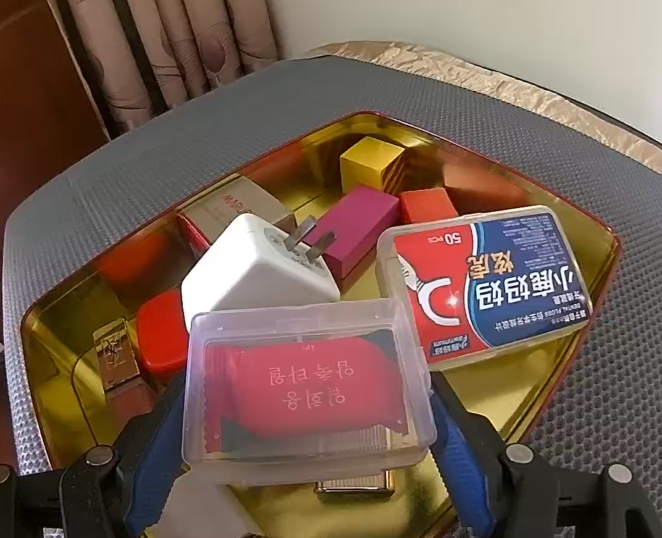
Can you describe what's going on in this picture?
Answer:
A gripper is holding a clear plastic case with a pink-red packet inside, above a shiny gold-lined tray. The tray holds assorted small items, including a white plug adapter, a box of dental floss picks and several small colored boxes. It sits on a gray textured surface, with a curtain and a pale wall behind.
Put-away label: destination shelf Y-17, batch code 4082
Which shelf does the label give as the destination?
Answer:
The label gives shelf Y-17 as the destination.
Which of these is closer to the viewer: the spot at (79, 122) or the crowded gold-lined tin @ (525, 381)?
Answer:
the crowded gold-lined tin @ (525, 381)
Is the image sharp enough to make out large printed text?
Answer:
Yes, large print is readable.
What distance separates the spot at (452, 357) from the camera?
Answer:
13.6 centimetres
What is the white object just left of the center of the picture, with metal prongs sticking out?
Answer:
It is a white power plug adapter.
